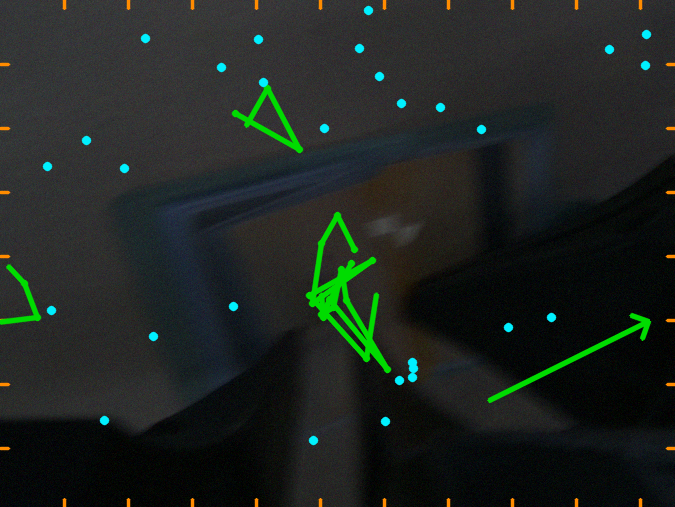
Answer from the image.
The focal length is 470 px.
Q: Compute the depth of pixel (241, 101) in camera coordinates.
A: Close to 148 millimeters.
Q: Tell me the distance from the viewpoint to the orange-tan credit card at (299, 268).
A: Approximately 169 millimeters.
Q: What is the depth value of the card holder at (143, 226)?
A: It's roughly 149 millimeters from the lens.
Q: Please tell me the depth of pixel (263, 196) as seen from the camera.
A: About 158 millimeters.
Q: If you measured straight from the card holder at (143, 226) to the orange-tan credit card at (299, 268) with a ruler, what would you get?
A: The distance is about 54 millimeters.
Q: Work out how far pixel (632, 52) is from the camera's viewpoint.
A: Pixel (632, 52) sits about 190 millimeters away.
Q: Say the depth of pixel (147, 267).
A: Depth: 153 millimeters.
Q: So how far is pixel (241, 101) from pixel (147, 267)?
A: Roughly 62 millimeters.
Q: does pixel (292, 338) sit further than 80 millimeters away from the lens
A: Yes
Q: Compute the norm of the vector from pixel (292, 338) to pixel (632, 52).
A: It comes to 184 millimeters.
